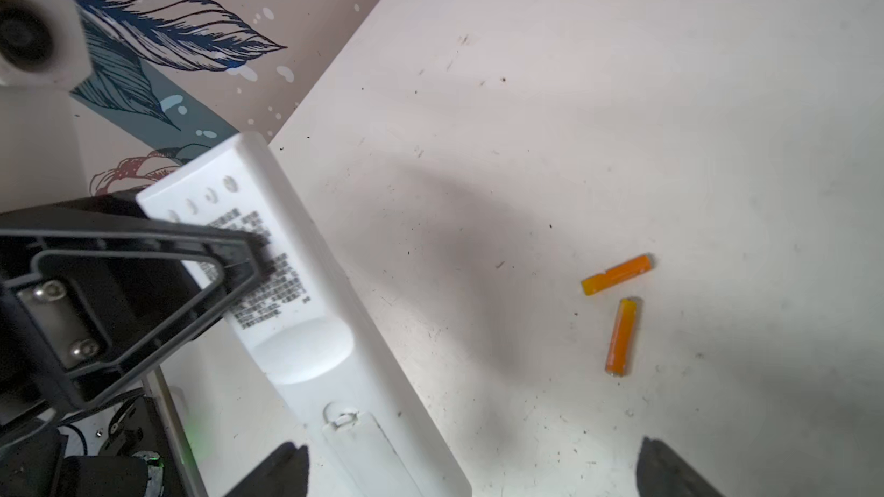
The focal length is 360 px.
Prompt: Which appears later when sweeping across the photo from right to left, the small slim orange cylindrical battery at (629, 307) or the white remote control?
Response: The white remote control.

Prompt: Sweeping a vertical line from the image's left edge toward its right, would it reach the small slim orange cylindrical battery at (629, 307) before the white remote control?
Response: No.

